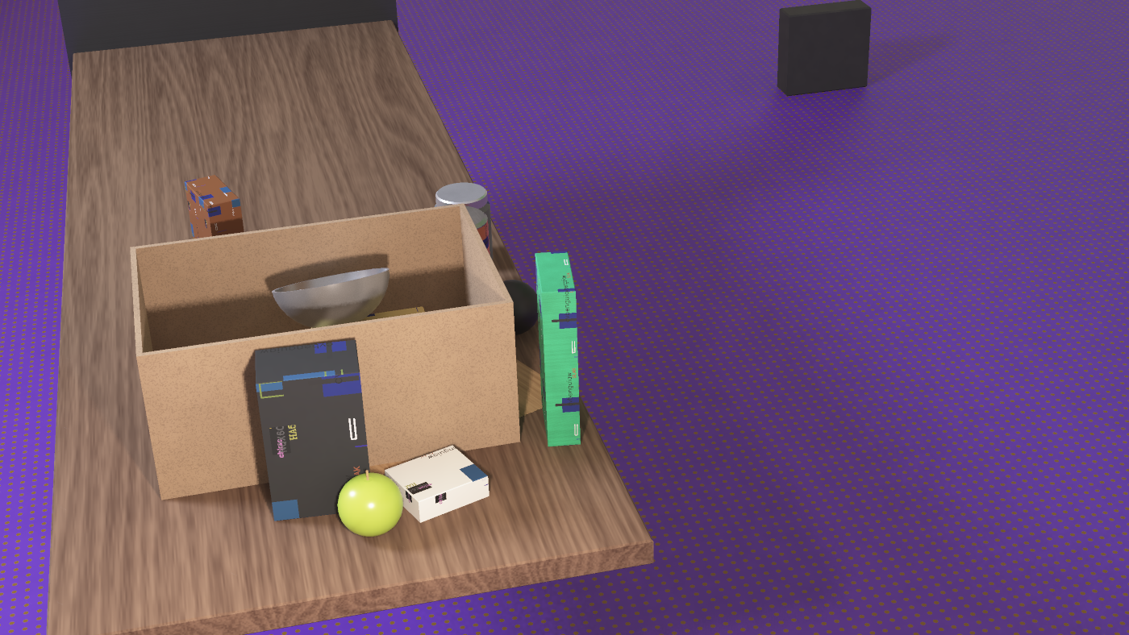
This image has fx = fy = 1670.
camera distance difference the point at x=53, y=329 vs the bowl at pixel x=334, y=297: 5.9 ft.
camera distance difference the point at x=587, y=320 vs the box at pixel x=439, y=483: 6.1 ft.
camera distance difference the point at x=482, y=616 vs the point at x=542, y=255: 3.0 ft.
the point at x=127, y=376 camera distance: 6.4 ft.
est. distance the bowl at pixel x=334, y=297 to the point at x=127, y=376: 1.1 ft.
